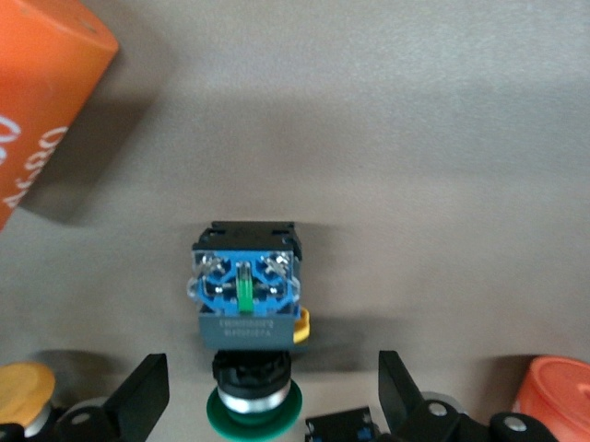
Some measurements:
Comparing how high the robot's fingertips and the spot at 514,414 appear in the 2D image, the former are higher.
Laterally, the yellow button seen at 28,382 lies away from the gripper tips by 9.8 cm to the left.
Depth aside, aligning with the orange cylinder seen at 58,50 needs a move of 5.0 cm to the left and 11.3 cm up.
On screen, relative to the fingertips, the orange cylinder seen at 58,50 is higher.
